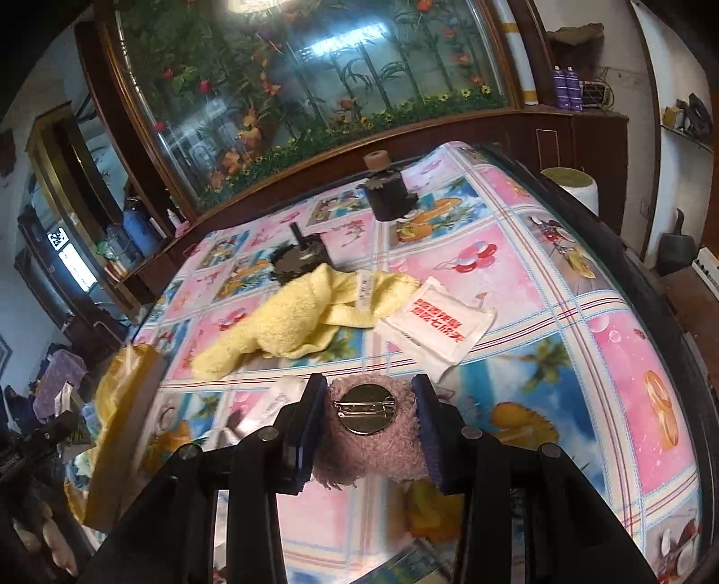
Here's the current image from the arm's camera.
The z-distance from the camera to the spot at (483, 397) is 159 millimeters.
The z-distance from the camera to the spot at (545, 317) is 168 millimeters.
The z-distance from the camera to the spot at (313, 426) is 91 millimeters.
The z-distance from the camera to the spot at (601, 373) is 121 millimeters.
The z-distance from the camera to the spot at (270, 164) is 1188 millimeters.
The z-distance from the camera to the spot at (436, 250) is 284 millimeters.
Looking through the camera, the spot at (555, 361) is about 145 millimeters away.
